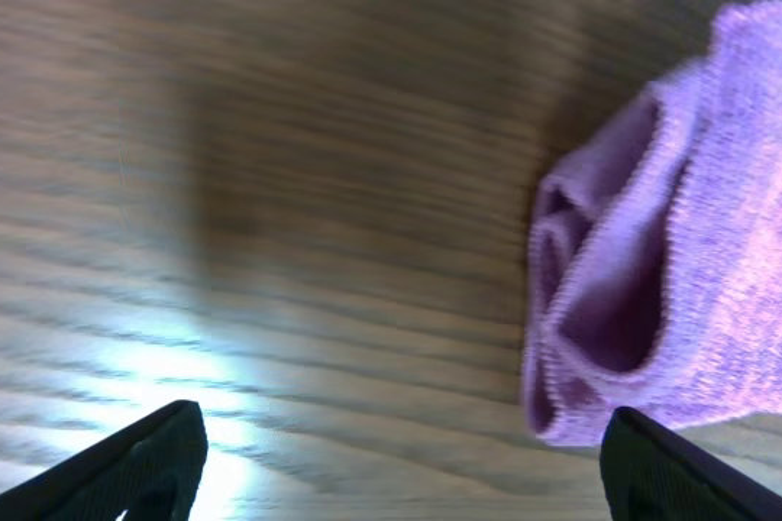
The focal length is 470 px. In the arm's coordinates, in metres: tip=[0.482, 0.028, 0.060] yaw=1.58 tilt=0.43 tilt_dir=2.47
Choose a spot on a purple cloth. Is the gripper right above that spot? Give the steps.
Purple cloth: pixel (694, 240)
Spot straight below the gripper: (341, 336)
Gap right in the picture ≈ 0.089 m
Gap up in the picture ≈ 0.036 m
Picture right, in the arm's axes = (cos(yaw), sin(yaw)) = (cos(1.58), sin(1.58)) = (-0.009, 1.000)
Picture up, in the arm's axes = (-sin(yaw), cos(yaw)) = (-1.000, -0.009)
Move = gap right · picture right + gap up · picture up = 0.089 · (-0.009, 1.000) + 0.036 · (-1.000, -0.009) = (-0.037, 0.089) m
New position = tip + move = (0.482, 0.028) + (-0.037, 0.089) = (0.445, 0.117) m
Distance to move = √((-0.037)² + 0.089²) = 0.096 m
Lined up (within 0.02 m)? 0.096 ≥ 0.02, so no
